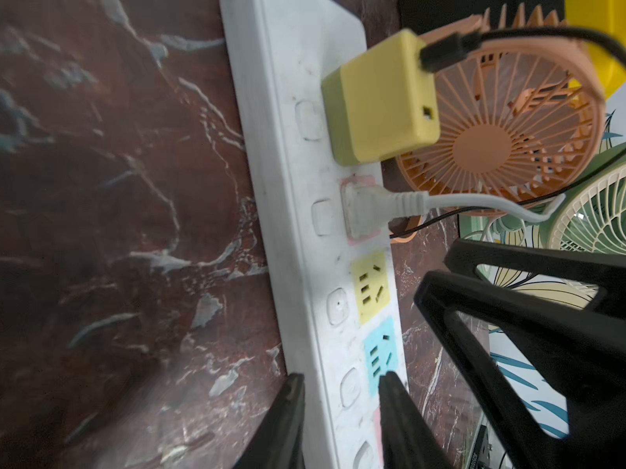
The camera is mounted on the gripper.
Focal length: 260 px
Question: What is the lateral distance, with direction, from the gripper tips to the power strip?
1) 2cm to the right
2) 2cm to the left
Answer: 2

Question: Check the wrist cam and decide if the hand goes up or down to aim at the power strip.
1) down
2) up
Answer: 2

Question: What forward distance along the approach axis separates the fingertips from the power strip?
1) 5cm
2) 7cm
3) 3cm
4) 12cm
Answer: 2

